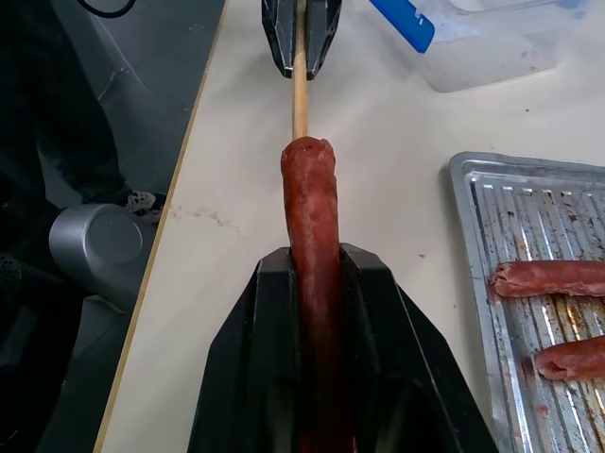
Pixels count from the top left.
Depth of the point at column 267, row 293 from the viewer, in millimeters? 70 millimetres
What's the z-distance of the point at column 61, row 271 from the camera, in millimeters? 339 millimetres
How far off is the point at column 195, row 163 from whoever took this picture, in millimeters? 260 millimetres
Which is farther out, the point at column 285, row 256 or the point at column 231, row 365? the point at column 285, row 256
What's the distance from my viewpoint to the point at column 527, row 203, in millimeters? 226 millimetres
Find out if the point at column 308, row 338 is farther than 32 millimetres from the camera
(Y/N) Y
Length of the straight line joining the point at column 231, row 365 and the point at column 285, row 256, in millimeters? 34 millimetres
